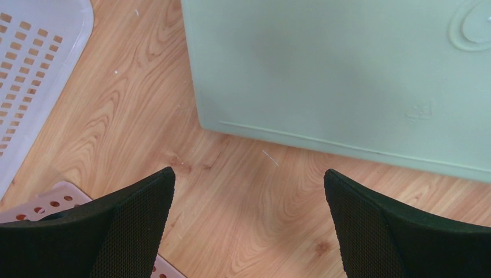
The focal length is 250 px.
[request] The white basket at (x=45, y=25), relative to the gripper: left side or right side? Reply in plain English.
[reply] To grasp the white basket at (x=45, y=25), the jaws have to slide left.
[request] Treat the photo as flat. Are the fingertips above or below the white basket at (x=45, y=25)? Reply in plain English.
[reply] In the photo, the fingertips are below the white basket at (x=45, y=25).
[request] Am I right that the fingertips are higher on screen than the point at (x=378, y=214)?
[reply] Yes.
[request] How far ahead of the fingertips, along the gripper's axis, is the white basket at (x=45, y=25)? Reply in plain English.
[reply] In the pointing direction, the distance still to close between the jaws and the white basket at (x=45, y=25) is 0.149 metres.
